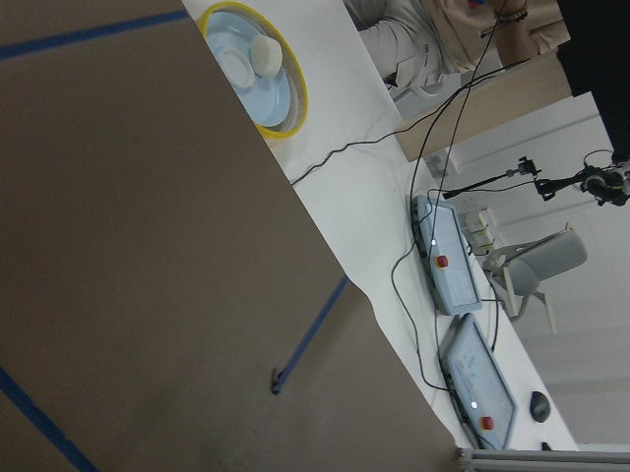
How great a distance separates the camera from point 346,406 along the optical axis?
1.948 ft

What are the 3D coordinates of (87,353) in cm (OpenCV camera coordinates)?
(-18.7, 9.5, 37.4)

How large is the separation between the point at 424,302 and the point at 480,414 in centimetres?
28.1

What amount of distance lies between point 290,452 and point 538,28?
49.38 inches

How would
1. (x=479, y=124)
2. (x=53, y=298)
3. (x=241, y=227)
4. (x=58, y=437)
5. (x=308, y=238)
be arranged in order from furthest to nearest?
(x=479, y=124)
(x=308, y=238)
(x=241, y=227)
(x=53, y=298)
(x=58, y=437)

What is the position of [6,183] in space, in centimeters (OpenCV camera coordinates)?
(-24.5, -4.3, 36.2)

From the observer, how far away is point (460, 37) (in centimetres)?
130.0

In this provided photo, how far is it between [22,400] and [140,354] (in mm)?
97

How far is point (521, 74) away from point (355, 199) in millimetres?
451

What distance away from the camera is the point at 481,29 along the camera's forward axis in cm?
126.8

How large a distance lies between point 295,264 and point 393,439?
0.958 feet

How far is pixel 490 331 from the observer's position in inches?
49.65

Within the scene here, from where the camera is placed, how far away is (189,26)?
55.9 cm

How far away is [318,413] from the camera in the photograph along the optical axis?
21.80 inches

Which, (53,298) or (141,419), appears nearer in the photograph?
(53,298)

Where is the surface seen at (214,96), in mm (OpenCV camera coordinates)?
(-124, -173, 560)

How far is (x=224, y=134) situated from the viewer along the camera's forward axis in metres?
0.56

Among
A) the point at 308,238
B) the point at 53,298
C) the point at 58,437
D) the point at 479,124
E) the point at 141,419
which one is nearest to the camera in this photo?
the point at 58,437

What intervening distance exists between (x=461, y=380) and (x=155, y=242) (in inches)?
31.70

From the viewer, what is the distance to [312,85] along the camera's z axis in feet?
3.07

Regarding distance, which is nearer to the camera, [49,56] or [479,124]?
[49,56]

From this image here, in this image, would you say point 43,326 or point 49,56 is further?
point 49,56

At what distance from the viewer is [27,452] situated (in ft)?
1.07
